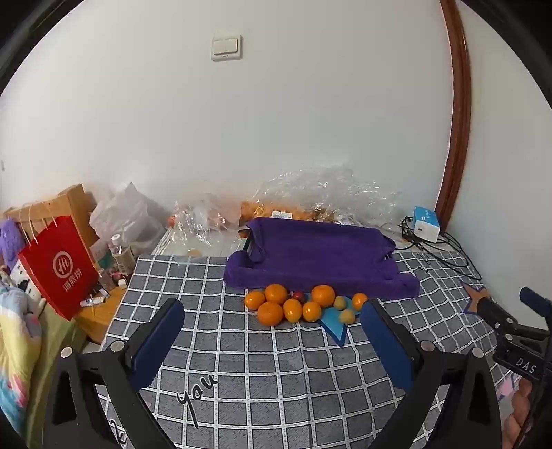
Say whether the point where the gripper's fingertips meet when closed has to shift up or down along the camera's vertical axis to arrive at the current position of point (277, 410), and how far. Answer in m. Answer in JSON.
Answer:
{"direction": "down", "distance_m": 0.181}

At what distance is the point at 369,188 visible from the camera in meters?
0.56

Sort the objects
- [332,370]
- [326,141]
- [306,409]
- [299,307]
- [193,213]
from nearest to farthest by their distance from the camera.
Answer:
1. [306,409]
2. [332,370]
3. [299,307]
4. [193,213]
5. [326,141]

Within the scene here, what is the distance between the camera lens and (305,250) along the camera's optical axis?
486mm

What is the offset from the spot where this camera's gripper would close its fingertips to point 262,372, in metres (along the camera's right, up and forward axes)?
(-0.013, -0.146, 0.119)

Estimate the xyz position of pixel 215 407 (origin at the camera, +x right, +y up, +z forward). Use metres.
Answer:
(-0.073, -0.215, 0.204)

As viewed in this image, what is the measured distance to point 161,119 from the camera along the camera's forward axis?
517mm

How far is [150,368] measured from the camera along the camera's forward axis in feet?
0.21

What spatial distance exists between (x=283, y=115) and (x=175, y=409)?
0.68 m

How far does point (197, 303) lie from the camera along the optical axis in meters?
0.35

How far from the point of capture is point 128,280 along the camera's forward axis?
50.4 centimetres

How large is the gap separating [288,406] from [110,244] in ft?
2.16

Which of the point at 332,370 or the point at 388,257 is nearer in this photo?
the point at 332,370

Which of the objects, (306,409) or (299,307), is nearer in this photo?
(306,409)

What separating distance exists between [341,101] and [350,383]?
0.66 metres

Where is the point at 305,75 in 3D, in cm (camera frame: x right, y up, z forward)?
(9.2, 45.9, 45.9)

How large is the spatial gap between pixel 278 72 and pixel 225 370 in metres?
0.68

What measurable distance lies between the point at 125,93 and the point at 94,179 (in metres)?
0.36

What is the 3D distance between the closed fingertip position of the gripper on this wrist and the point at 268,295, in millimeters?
228

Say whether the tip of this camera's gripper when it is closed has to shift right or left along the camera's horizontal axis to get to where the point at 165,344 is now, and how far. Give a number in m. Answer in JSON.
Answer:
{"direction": "left", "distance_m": 0.049}

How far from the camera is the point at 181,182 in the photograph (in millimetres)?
630

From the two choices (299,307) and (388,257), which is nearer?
(299,307)

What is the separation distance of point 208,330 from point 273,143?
1.666 ft

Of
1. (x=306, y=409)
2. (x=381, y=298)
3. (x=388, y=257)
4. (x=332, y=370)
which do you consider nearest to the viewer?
(x=306, y=409)

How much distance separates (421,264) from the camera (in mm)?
433

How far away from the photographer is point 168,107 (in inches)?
19.63

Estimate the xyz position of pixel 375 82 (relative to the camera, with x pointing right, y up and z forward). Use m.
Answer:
(0.308, 0.470, 0.451)
